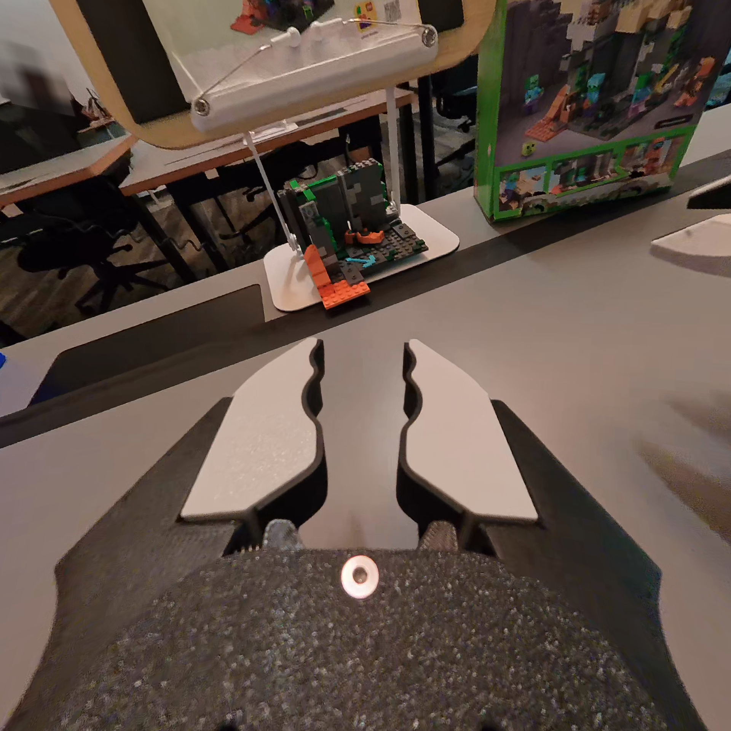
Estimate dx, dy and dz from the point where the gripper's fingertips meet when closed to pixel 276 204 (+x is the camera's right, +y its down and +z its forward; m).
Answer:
(-0.100, -0.174, 0.205)

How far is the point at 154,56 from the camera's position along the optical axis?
235 mm

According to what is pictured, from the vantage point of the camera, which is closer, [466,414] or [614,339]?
[466,414]

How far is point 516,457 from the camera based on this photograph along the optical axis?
7.5 cm

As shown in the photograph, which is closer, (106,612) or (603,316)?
(106,612)

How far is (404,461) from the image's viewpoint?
0.241 feet

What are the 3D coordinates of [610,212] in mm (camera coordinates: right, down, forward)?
(268, -168, 335)

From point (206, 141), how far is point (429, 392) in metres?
0.312

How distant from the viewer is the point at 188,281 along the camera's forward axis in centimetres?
179.7

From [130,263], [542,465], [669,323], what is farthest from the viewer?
[130,263]

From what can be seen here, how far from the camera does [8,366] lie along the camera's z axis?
0.377 m

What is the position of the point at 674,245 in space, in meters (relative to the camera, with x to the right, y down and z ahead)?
(0.130, -0.051, 0.129)

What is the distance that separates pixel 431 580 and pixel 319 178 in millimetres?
3420

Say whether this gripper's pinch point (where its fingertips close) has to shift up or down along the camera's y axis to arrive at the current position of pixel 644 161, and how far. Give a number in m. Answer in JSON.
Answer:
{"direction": "up", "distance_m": 0.204}

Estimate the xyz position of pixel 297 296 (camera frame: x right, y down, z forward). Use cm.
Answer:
(-7.6, -7.8, 34.3)

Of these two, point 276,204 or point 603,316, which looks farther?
point 276,204

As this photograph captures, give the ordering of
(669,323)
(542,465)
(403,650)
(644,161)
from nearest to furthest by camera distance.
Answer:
(403,650), (542,465), (669,323), (644,161)

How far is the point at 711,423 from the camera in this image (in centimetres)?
17.5

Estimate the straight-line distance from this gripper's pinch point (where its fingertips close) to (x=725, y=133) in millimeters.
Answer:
612

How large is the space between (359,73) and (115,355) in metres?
0.372

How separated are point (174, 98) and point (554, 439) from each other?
37.9cm

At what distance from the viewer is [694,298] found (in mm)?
235

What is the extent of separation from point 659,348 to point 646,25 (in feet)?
0.902

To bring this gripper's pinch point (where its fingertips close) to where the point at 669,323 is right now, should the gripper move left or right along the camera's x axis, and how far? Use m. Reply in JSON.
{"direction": "right", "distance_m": 0.224}

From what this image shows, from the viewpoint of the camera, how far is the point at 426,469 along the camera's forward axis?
0.072 metres

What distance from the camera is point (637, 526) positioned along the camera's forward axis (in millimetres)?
151

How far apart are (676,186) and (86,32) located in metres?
0.567
